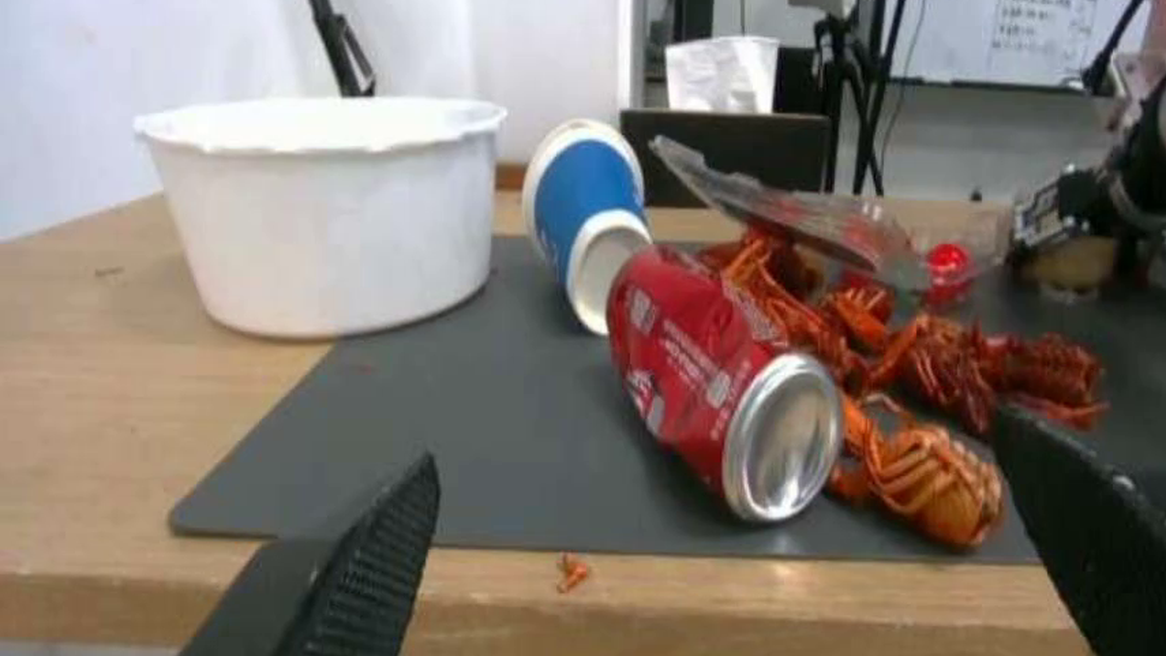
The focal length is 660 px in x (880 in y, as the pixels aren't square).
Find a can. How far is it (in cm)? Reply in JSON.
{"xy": [748, 408], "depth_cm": 24.5}
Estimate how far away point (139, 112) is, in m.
0.818
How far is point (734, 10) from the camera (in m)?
2.584
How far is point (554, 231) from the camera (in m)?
0.436
